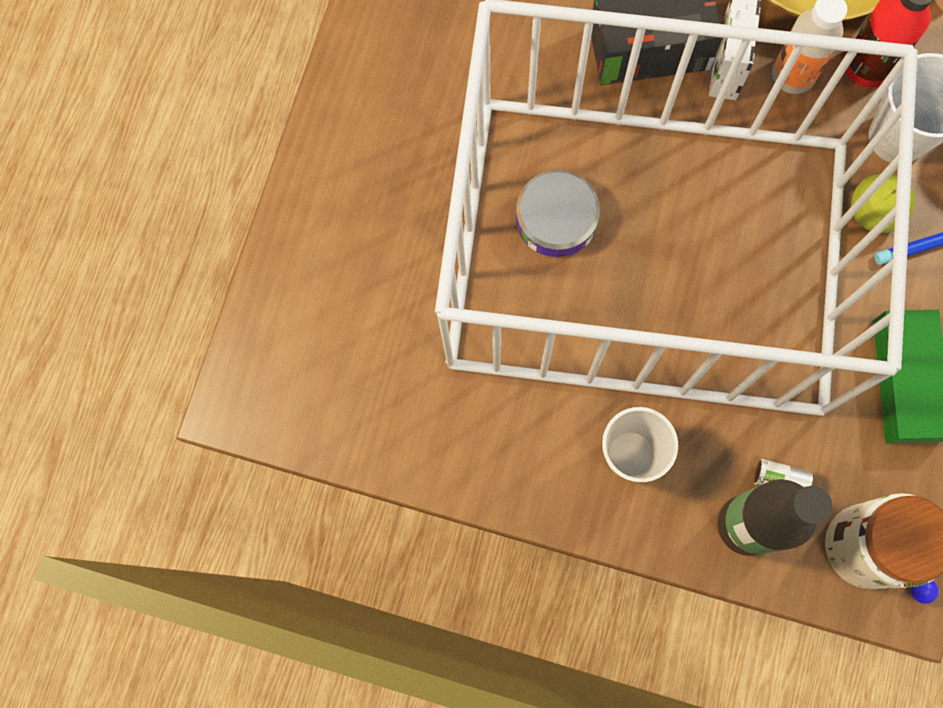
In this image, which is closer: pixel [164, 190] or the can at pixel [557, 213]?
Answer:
The can at pixel [557, 213], it seems.
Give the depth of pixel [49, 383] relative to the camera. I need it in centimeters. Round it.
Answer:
Somewhere near 206 cm.
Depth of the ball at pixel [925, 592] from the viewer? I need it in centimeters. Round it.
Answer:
The ball at pixel [925, 592] sits about 106 cm away.
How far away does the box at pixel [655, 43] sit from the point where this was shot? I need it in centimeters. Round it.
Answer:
I'd say 114 cm.
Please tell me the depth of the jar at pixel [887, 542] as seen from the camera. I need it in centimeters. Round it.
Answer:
Around 97 cm.
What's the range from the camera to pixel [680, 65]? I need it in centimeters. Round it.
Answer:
Looks like 105 cm.
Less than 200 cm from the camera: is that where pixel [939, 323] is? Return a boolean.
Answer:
true
